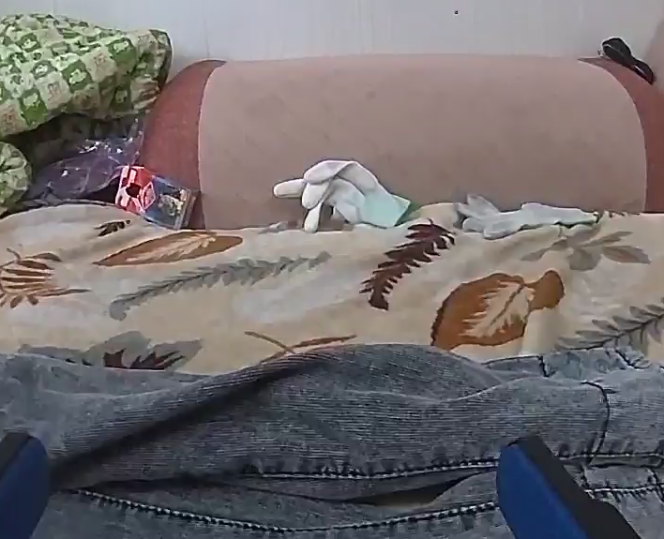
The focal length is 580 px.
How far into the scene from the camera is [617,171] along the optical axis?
0.73 meters

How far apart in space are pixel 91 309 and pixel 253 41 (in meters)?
0.66

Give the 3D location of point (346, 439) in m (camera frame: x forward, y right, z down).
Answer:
(0.255, 0.008, 0.077)

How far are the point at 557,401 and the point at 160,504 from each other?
0.644 feet

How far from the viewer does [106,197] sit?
785 mm

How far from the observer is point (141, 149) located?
2.575 ft

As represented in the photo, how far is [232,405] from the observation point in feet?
0.88

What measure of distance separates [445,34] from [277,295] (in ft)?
2.23

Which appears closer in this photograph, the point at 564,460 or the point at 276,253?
the point at 564,460

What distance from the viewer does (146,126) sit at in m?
0.80

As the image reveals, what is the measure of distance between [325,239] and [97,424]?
1.439 ft

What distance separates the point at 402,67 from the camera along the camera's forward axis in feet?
2.61

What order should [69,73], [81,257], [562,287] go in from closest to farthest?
[562,287] < [81,257] < [69,73]

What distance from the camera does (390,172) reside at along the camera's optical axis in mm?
737

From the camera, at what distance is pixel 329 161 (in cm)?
72.0

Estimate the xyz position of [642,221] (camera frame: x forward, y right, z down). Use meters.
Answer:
(0.690, 0.417, -0.063)

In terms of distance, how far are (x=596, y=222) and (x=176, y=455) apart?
0.61 metres

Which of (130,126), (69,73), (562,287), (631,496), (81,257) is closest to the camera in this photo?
(631,496)

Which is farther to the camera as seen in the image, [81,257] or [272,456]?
[81,257]

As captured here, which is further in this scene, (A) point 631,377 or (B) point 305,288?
(B) point 305,288

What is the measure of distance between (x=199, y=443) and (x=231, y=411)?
0.074 feet

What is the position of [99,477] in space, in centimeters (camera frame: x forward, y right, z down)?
(26.2, -11.5, 10.6)

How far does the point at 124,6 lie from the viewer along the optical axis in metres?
0.94
